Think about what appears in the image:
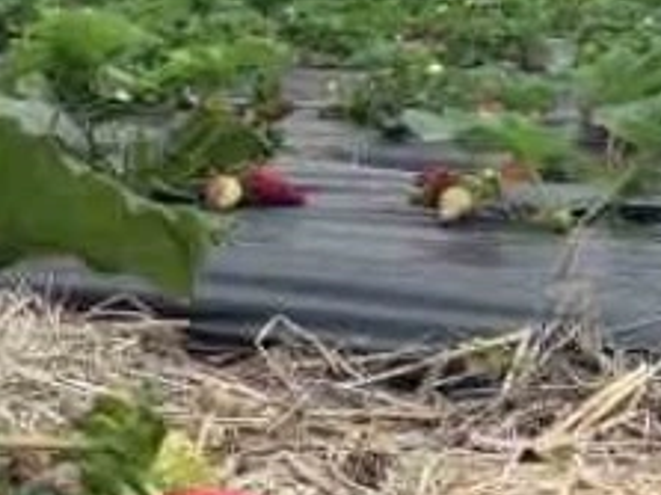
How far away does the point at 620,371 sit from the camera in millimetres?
2604

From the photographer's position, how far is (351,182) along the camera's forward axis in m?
4.16

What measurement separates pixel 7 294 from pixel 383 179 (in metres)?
1.56

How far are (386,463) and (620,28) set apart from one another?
25.4 ft

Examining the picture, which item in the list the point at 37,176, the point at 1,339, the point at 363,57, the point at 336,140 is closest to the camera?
the point at 37,176

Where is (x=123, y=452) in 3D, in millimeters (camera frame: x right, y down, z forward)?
(-98, 97, 1031)

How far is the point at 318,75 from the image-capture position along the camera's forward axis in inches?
311

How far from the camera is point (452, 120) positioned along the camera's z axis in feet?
13.0

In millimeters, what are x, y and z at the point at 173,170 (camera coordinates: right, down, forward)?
(-77, -38, 1067)

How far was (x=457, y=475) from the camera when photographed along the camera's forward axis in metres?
2.30

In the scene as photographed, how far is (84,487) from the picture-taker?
41.1 inches

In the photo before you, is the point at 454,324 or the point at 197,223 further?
the point at 454,324

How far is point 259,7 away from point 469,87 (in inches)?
369

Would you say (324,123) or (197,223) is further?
(324,123)

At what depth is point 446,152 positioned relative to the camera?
5.01 metres

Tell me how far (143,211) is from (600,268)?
2370mm

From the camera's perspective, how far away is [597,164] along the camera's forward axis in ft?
12.6

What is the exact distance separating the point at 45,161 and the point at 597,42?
25.5 feet

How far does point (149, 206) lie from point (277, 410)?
5.36 ft

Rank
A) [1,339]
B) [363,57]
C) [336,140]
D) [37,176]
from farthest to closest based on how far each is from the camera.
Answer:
[363,57] → [336,140] → [1,339] → [37,176]

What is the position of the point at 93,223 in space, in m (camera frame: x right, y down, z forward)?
(-0.10, -0.01, 0.90)

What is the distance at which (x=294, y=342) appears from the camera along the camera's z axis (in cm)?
274
